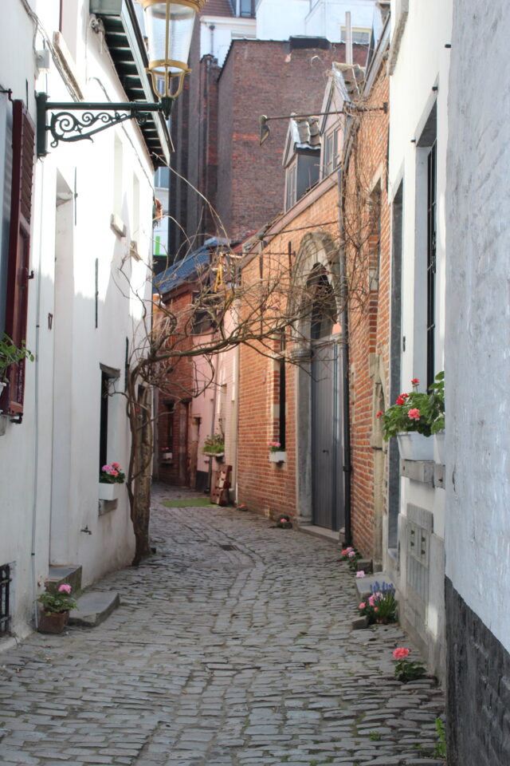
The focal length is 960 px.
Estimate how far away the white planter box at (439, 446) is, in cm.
482.8
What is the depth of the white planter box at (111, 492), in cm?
950.8
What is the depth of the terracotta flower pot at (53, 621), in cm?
668.8
